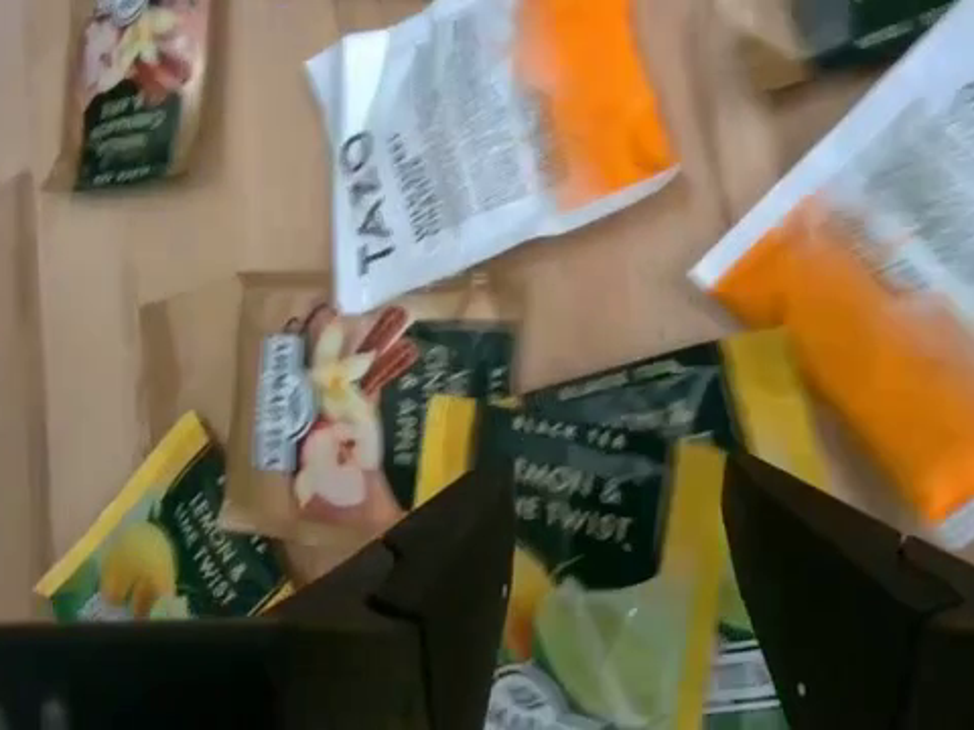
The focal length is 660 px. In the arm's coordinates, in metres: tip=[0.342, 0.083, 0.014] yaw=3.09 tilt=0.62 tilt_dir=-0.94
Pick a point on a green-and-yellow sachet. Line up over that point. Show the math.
Green-and-yellow sachet: at (605, 548)
Going straight down, the gripper lands at: (659, 474)
Gap right in the picture: about -0.010 m
Gap up in the picture: about -0.015 m
Picture right, in the arm's axes = (cos(yaw), sin(yaw)) = (cos(3.09), sin(3.09)) = (-0.999, 0.052)
Picture up, in the arm's axes = (-sin(yaw), cos(yaw)) = (-0.052, -0.999)
Move = gap right * picture right + gap up * picture up = -0.010 * (-0.999, 0.052) + (-0.015) * (-0.052, -0.999) = (0.011, 0.014) m
New position = tip + move = (0.342, 0.083) + (0.011, 0.014) = (0.353, 0.097) m
Length of the move = sqrt(0.011^2 + 0.014^2) = 0.018 m
Lined up before the move (within 0.02 m)? 0.018 < 0.02, so yes
